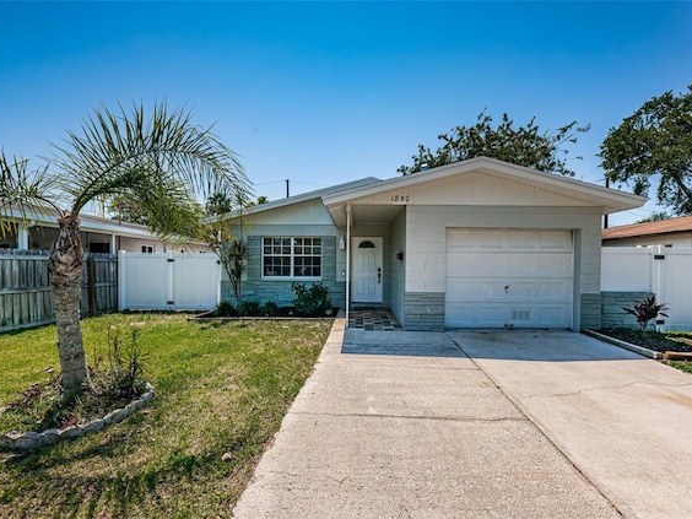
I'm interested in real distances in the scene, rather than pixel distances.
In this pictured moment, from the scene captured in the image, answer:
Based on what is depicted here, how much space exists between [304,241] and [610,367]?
8.38 metres

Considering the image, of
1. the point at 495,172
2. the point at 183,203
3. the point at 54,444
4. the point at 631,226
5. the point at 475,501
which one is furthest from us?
the point at 631,226

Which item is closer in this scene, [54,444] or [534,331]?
[54,444]

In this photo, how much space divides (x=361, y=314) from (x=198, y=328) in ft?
13.8

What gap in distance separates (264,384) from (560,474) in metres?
3.20

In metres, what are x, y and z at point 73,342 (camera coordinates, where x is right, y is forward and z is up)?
(-2.65, 3.49, -0.81)

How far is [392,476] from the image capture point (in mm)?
2566

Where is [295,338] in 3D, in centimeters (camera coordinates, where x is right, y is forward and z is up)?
(-102, 711, -159)

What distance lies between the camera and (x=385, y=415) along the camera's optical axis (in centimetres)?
362

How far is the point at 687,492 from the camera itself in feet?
7.78

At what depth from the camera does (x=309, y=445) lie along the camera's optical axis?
118 inches

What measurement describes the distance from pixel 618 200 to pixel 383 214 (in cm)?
513

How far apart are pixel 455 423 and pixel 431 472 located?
93 centimetres

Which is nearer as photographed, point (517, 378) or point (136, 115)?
point (136, 115)

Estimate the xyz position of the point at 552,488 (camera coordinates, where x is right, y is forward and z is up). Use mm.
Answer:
(1462, 2416, -1618)

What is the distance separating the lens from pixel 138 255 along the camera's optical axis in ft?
36.2

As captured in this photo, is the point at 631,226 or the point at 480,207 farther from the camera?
the point at 631,226

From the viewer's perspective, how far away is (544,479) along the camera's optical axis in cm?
253

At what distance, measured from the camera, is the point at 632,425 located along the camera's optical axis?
338cm

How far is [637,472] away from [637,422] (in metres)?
1.11

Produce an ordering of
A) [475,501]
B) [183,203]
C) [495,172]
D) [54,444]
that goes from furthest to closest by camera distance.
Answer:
[495,172]
[183,203]
[54,444]
[475,501]

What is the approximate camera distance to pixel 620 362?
547 cm

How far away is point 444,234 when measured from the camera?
7.58 metres
